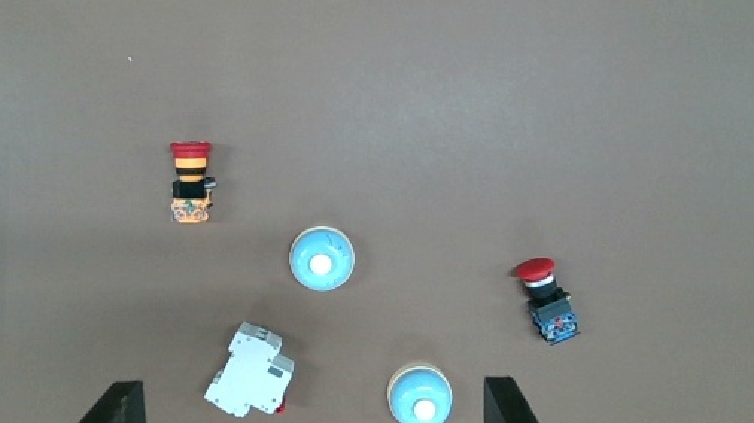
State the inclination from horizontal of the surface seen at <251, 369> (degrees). 3 degrees
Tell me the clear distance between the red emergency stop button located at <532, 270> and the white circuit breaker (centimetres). 23.5cm
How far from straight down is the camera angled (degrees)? 6 degrees
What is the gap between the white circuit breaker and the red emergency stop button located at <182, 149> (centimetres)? 16.1cm
